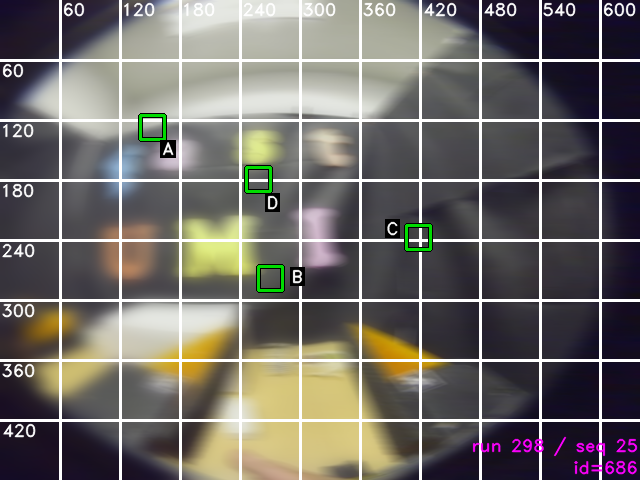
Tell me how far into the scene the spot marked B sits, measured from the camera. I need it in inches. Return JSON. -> {"value_in": 35.8}
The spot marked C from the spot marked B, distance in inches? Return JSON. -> {"value_in": 27.3}
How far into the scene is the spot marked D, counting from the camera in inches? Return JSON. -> {"value_in": 38.5}
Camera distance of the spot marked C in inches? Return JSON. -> {"value_in": 34.7}
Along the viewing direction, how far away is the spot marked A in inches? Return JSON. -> {"value_in": 32.4}
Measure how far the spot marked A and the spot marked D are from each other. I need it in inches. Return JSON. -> {"value_in": 33.5}
